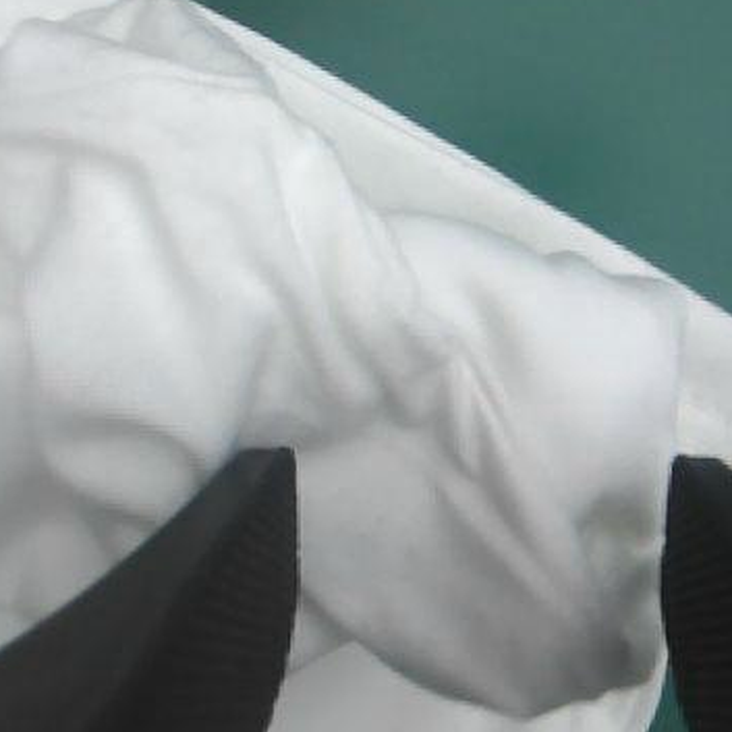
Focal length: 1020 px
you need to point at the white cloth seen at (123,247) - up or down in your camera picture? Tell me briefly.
Move up in the image.
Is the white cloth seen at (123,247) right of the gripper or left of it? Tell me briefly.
The white cloth seen at (123,247)? left.
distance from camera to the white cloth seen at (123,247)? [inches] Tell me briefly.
About 4.3 in.
